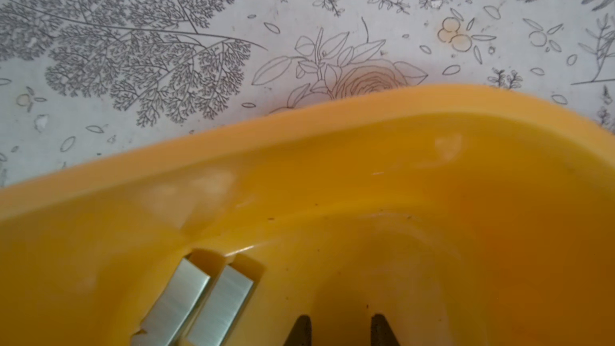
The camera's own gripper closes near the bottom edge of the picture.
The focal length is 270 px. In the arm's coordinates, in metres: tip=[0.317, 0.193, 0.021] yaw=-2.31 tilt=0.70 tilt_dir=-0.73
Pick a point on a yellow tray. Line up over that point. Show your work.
Yellow tray: at (336, 111)
Going straight down, the gripper lands at: (337, 326)
Gap right in the image ≈ 0.001 m
Gap up in the image ≈ 0.050 m
Image right, in the arm's axes = (cos(yaw), sin(yaw)) = (cos(-2.31), sin(-2.31)) = (-0.674, -0.739)
Image up, in the arm's axes = (-sin(yaw), cos(yaw)) = (0.739, -0.674)
Move = gap right × image right + gap up × image up = 0.001 × (-0.674, -0.739) + 0.050 × (0.739, -0.674) = (0.036, -0.034) m
New position = tip + move = (0.317, 0.193) + (0.036, -0.034) = (0.353, 0.159) m
Length of the move = √(0.036² + (-0.034)²) = 0.050 m
Lined up to begin with (within 0.02 m)? 0.050 ≥ 0.02, so no
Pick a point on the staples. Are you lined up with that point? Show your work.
Staples: at (218, 309)
Going straight down, the gripper lands at: (337, 326)
Gap right in the image ≈ -0.043 m
Gap up in the image ≈ 0.007 m
Image right, in the arm's axes = (cos(yaw), sin(yaw)) = (cos(-2.31), sin(-2.31)) = (-0.674, -0.739)
Image up, in the arm's axes = (-sin(yaw), cos(yaw)) = (0.739, -0.674)
Move = gap right × image right + gap up × image up = -0.043 × (-0.674, -0.739) + 0.007 × (0.739, -0.674) = (0.034, 0.027) m
New position = tip + move = (0.317, 0.193) + (0.034, 0.027) = (0.351, 0.220) m
Length of the move = √(0.034² + 0.027²) = 0.043 m
Lined up (within 0.02 m)? 0.043 ≥ 0.02, so no
